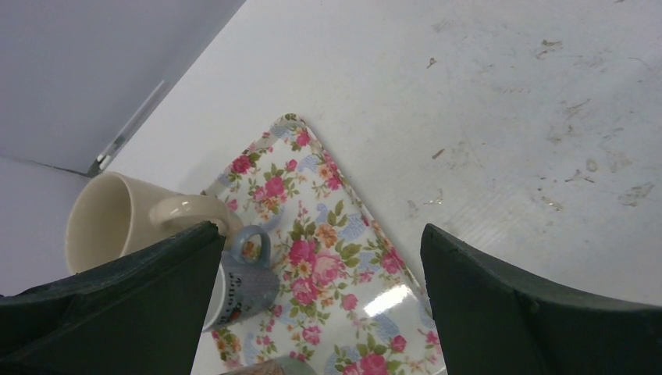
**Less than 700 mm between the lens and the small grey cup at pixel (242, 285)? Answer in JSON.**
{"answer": true}

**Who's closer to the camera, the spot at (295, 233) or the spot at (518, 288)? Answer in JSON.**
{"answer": "spot at (518, 288)"}

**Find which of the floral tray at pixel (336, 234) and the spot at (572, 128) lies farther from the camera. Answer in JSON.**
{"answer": "floral tray at pixel (336, 234)"}

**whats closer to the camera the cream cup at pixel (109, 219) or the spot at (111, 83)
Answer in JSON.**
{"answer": "cream cup at pixel (109, 219)"}

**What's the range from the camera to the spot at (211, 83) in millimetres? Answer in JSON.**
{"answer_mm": 459}

